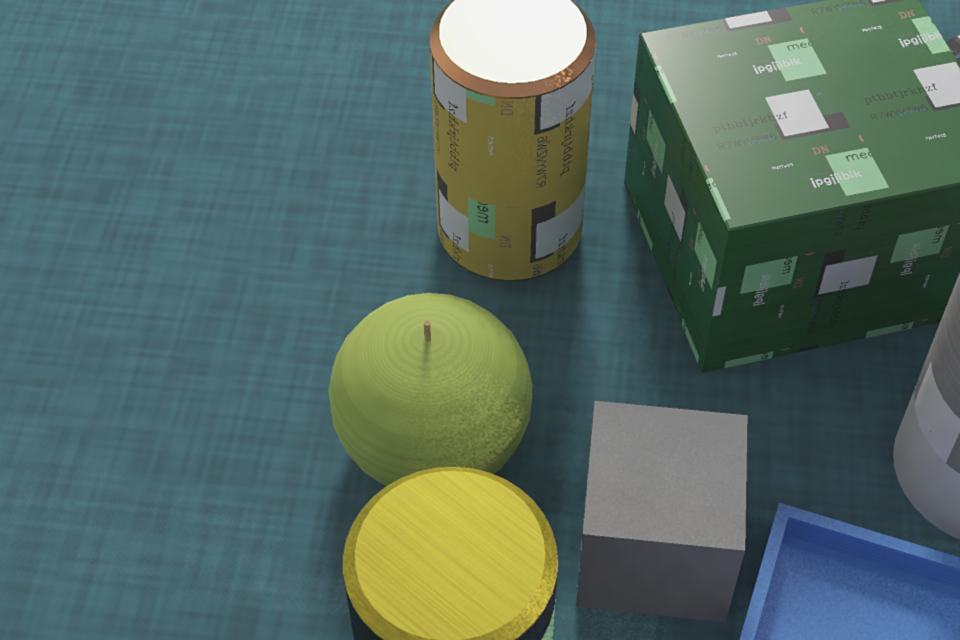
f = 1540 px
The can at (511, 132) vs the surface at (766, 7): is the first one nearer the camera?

yes

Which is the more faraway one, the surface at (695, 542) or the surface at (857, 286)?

the surface at (857, 286)

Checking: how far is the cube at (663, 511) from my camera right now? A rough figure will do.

0.55 m

